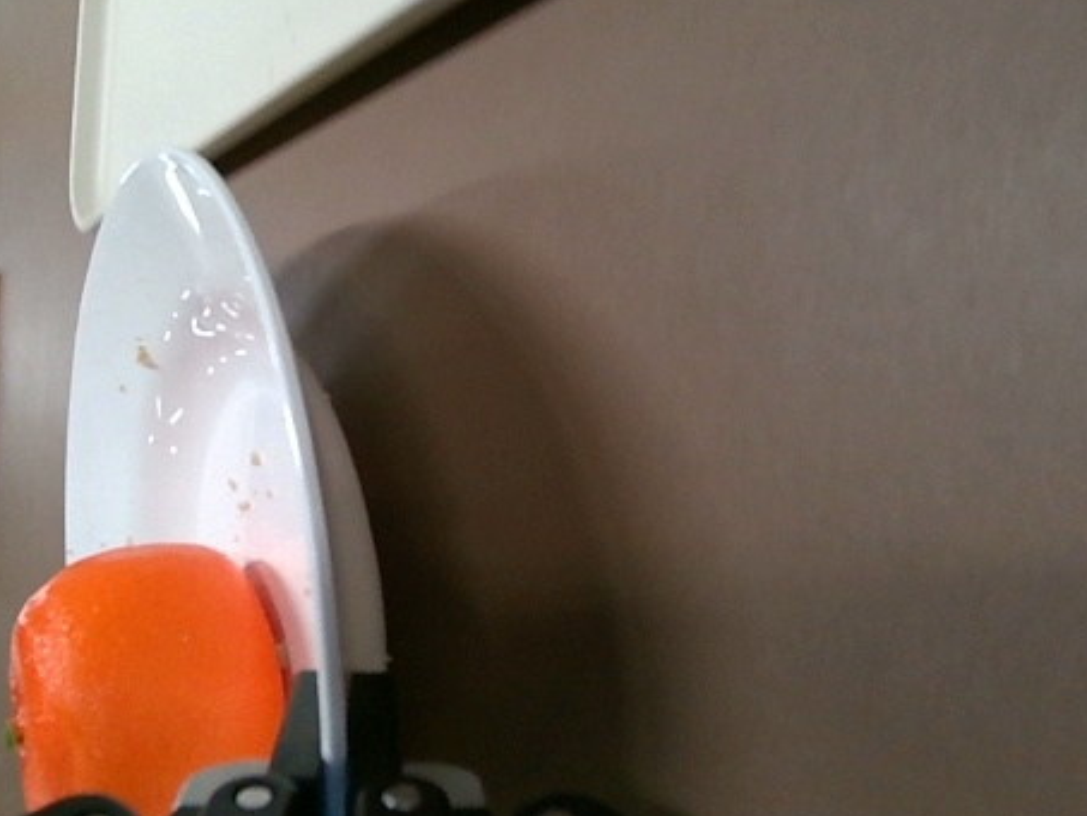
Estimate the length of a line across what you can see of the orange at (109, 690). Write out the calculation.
True span ~ 6.3 cm
Endpoints: (12, 699), (287, 674)
Span in pixels = sqrt((287 - 12)**2 + (699 - 674)**2) = 276 px
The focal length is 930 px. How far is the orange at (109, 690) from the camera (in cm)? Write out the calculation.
Depth = focal length * true span / span in pixels = 930 * 6.3 / 276 = 21.2 cm
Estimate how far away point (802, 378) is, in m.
0.13
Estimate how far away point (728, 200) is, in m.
0.14
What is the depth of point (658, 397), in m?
0.15
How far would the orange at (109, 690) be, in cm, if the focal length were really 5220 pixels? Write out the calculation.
Depth = focal length * true span / span in pixels = 5220 * 6.3 / 276 = 119.2 cm
